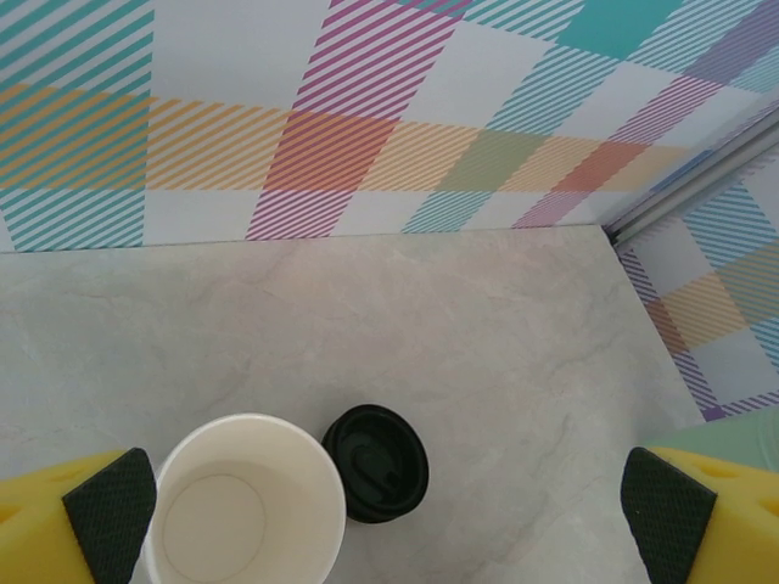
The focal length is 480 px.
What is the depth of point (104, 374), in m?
0.35
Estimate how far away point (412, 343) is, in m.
0.48
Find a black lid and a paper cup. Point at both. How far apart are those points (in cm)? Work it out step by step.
Black lid: at (377, 450), depth ≈ 39.6 cm
Paper cup: at (250, 511), depth ≈ 30.5 cm
Gap in the image plane ≈ 8.2 cm
Depth gap = 39.6 - 30.5 = 9.1 cm
Distance = √(gap in the image plane² + depth gap²) = √(8.2² + 9.1²) = 12.2 cm
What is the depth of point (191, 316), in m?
0.40
